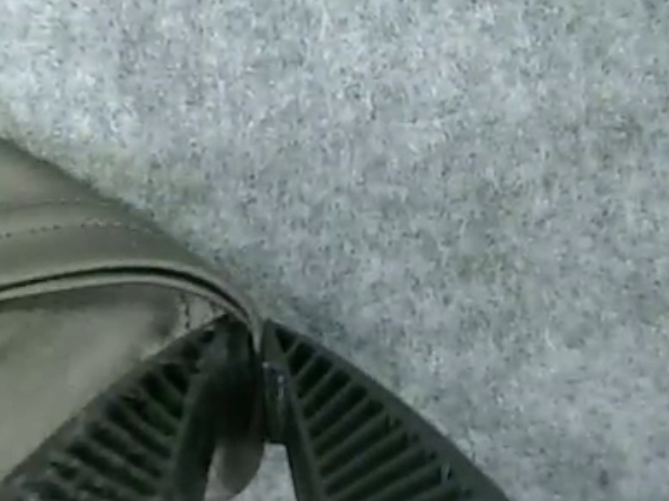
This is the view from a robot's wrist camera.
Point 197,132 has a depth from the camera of 15.1 centimeters.
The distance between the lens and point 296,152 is 15.2 centimeters.
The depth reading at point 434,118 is 15.4 centimeters.
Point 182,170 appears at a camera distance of 15.1 centimeters.
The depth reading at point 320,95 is 15.4 centimeters.
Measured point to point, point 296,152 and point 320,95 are 1.2 centimeters apart.
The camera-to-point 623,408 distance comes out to 15.0 centimeters.
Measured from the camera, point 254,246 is 15.0 centimeters away.
